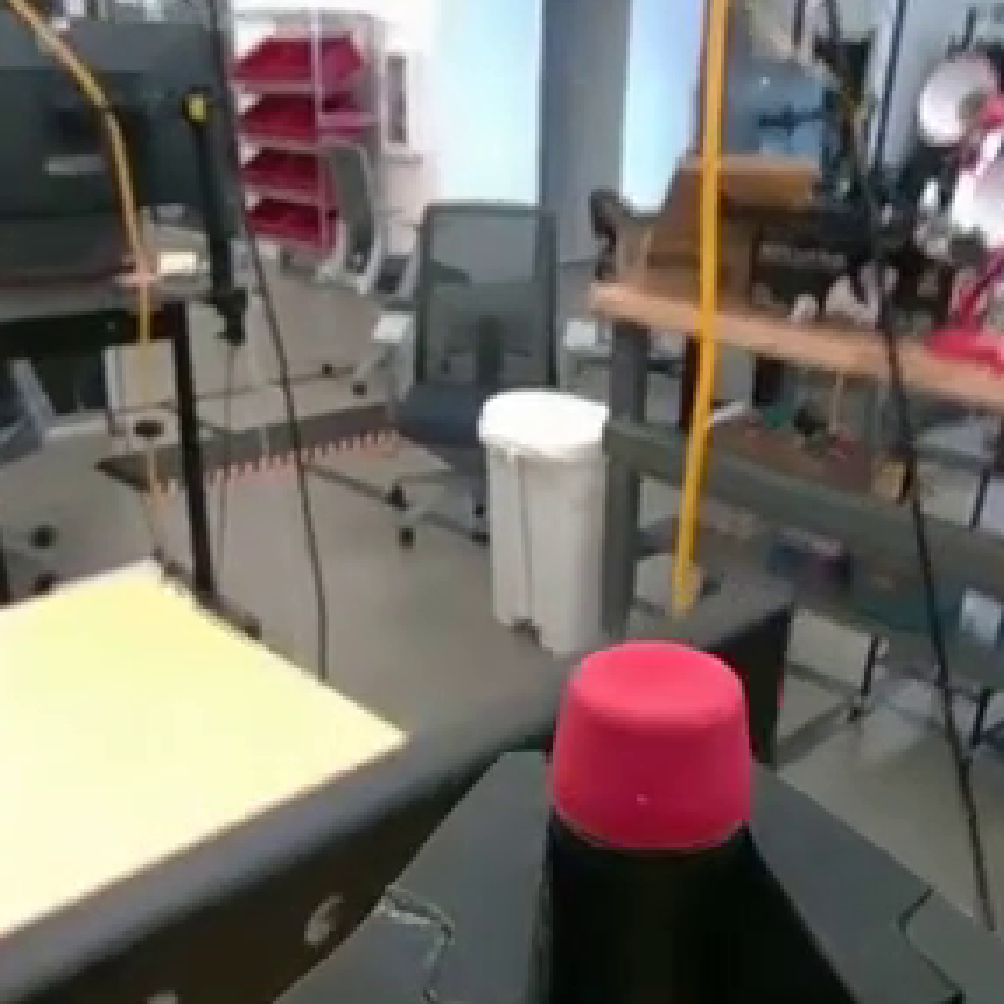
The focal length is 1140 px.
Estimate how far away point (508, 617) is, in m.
3.128
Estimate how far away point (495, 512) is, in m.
2.985
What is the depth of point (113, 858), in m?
1.030
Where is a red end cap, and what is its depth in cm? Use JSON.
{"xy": [652, 729], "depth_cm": 8.3}
